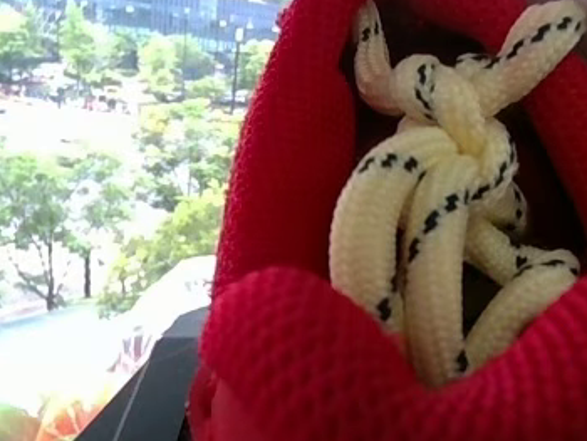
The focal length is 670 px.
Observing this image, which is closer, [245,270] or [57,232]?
[245,270]

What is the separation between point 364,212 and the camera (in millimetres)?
61

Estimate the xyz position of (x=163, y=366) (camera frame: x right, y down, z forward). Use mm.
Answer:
(-15, 17, 77)

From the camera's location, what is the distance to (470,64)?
0.071 metres

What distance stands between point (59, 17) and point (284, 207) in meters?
0.834

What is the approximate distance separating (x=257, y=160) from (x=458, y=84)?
2.2 centimetres

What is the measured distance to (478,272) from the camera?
0.066m

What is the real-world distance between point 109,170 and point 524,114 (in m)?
0.832

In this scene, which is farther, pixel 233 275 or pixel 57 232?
pixel 57 232

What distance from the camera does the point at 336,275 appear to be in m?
0.060

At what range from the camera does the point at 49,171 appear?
0.839m

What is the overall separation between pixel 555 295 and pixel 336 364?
2.4 centimetres

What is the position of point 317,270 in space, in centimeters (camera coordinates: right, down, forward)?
(0.2, 0.5, 6.1)

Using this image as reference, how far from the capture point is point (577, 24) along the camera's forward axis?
71mm

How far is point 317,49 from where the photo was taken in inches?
2.75

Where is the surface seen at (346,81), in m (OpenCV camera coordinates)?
(0.006, -0.014, 0.070)

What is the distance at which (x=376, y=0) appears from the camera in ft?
0.253

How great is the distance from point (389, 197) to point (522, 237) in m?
0.018

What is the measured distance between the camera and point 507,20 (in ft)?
0.240
